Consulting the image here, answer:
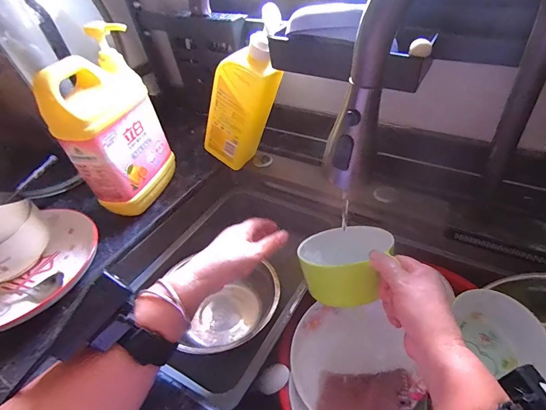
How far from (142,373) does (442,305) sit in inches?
10.61

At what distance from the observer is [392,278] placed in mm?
292

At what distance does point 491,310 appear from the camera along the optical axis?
1.274ft

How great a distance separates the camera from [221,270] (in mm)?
324

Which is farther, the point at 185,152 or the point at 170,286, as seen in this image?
the point at 185,152

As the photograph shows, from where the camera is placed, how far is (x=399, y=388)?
372mm

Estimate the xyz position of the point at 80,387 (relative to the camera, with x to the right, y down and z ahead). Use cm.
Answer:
(-14.9, 14.3, 26.4)

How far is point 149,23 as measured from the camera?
2.121 feet

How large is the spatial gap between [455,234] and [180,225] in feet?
1.443

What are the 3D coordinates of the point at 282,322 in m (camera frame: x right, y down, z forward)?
(0.015, 0.162, 0.434)

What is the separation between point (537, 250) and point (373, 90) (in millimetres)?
341

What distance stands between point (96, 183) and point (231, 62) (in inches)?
9.82

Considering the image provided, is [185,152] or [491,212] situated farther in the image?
[185,152]

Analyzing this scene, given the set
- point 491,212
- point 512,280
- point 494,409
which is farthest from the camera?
point 491,212

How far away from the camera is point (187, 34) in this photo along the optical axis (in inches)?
22.84

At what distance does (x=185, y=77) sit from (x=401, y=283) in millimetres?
550

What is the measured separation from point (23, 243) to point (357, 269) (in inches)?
15.42

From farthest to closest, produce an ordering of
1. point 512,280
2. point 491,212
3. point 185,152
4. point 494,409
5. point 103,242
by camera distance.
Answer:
1. point 185,152
2. point 103,242
3. point 491,212
4. point 512,280
5. point 494,409

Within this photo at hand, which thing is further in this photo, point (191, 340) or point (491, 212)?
point (191, 340)

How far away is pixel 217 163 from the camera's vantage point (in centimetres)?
60.5

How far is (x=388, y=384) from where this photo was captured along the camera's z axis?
0.377 metres

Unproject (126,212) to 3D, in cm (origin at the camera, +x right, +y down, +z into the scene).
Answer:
(-21.6, 1.4, 51.1)

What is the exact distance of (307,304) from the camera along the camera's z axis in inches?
17.64
